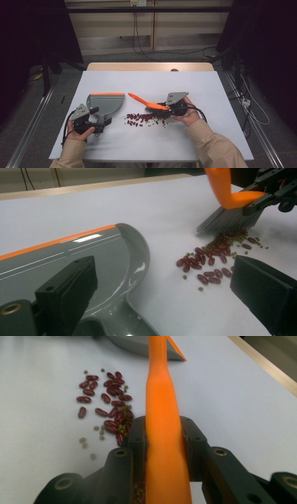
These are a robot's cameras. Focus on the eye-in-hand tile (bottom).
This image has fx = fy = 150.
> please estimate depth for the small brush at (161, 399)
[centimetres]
8.8
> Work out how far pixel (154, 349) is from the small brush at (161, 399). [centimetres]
3.3
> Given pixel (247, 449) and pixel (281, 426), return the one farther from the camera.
pixel (281, 426)
